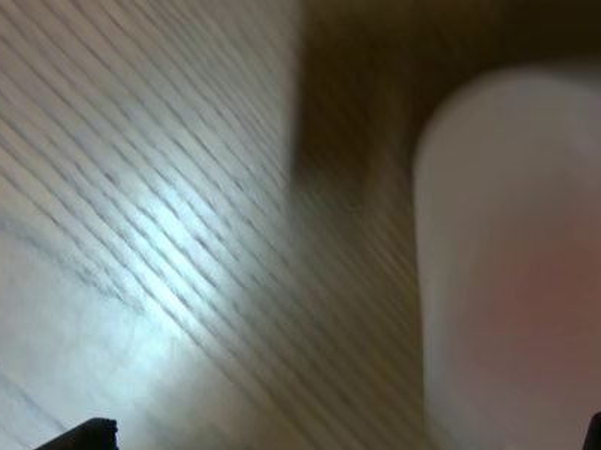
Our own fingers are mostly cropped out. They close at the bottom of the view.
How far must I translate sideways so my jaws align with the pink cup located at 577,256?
right by 3.3 inches
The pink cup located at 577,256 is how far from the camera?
6.7 inches
